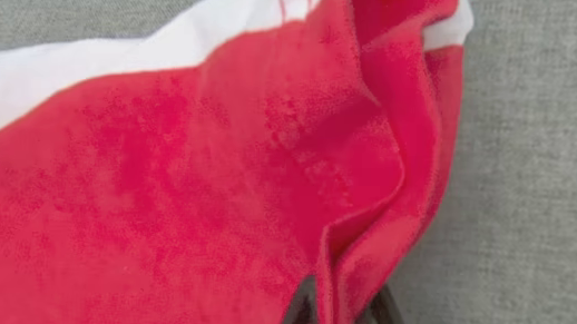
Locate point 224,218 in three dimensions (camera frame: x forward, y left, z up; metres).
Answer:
(0.125, 0.014, -0.013)

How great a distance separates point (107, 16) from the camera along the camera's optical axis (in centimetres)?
19.7

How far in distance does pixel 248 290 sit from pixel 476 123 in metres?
0.064

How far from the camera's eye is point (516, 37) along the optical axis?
0.131 meters

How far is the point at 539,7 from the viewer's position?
0.434ft

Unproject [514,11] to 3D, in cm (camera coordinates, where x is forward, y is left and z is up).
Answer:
(13.4, -5.6, 3.8)

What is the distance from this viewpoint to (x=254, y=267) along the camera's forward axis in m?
0.119

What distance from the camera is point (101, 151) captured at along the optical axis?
142 millimetres

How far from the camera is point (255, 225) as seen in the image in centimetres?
11.9

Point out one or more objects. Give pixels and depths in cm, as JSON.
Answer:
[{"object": "red cloth", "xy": [13, 295], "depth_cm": 14.2}]

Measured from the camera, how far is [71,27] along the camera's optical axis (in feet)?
0.665

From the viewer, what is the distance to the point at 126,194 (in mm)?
139
